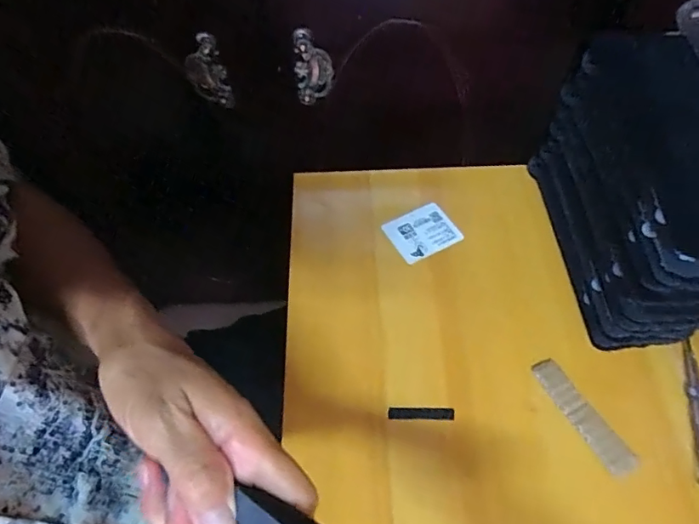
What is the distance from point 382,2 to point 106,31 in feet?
0.894

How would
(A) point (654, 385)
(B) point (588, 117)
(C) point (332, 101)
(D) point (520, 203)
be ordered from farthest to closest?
1. (C) point (332, 101)
2. (D) point (520, 203)
3. (B) point (588, 117)
4. (A) point (654, 385)

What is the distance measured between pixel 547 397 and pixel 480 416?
52mm

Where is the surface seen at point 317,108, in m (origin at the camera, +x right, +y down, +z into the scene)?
(-0.037, -0.177, 0.588)

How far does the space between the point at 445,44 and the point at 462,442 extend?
400 mm

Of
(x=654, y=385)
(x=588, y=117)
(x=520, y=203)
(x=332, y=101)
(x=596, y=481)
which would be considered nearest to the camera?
(x=596, y=481)

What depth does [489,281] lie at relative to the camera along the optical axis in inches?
17.00

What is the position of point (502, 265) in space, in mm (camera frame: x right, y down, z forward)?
(133, 3, 441)

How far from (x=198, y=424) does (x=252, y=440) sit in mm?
23

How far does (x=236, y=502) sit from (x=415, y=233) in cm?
30.3

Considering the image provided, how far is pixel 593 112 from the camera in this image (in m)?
0.425

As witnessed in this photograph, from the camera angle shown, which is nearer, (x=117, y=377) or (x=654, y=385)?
(x=117, y=377)

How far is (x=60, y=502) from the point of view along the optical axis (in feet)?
0.895

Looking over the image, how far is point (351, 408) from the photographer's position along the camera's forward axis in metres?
0.376

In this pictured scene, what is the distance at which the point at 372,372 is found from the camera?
0.388 meters

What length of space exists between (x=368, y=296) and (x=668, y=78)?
0.926 feet

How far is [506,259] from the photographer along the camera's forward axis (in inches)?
17.50

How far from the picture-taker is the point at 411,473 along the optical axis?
0.352 metres

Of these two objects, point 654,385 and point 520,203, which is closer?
point 654,385

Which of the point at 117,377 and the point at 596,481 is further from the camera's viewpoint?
the point at 596,481

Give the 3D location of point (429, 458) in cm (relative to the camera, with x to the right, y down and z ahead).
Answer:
(5.5, 13.6, 35.5)

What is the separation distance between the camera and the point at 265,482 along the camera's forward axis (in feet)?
0.715

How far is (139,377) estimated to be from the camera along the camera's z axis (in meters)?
0.225
